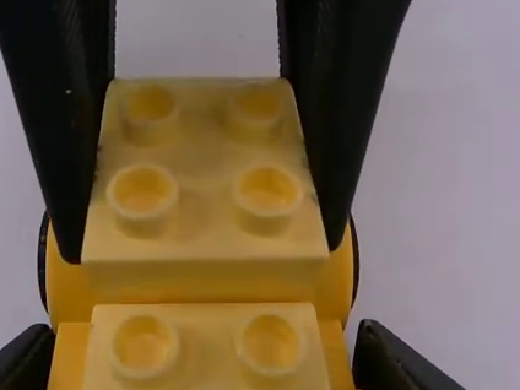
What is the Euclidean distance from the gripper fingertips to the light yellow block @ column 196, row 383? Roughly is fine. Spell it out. thirty-six millimetres
